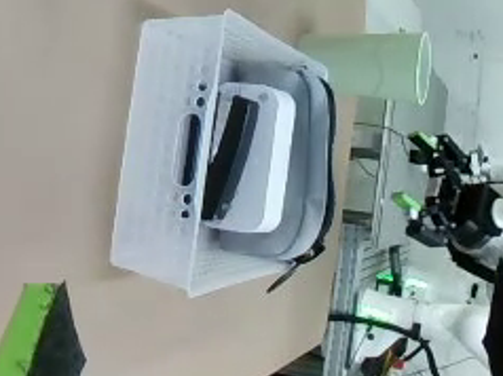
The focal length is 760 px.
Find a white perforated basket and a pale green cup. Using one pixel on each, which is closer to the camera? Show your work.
White perforated basket: at (189, 55), depth ≈ 57.4 cm
Pale green cup: at (385, 66), depth ≈ 88.6 cm
Compare the depths: 57.4 < 88.6
Answer: white perforated basket
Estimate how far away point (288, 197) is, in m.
0.72
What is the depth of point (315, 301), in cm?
113.1
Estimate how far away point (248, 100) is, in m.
0.66
